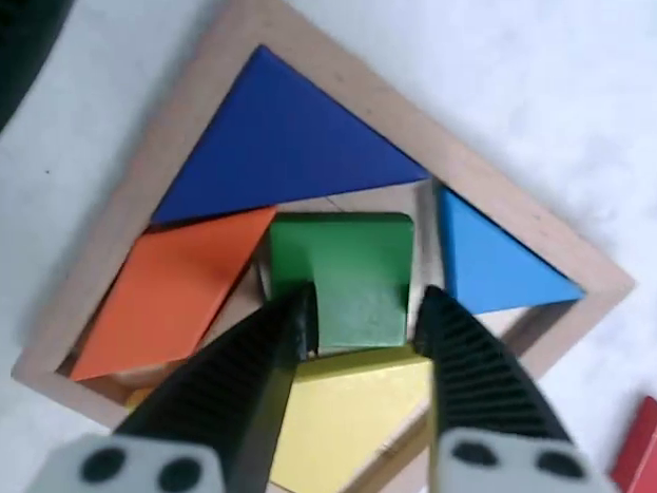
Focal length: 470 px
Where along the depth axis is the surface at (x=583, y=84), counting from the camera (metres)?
0.116 metres
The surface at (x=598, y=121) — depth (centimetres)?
11.9 centimetres
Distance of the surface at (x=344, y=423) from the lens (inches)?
5.8 inches
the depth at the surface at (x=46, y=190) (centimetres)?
12.7 centimetres
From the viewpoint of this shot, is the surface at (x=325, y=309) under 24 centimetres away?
yep
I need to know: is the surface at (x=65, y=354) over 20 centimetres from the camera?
nope
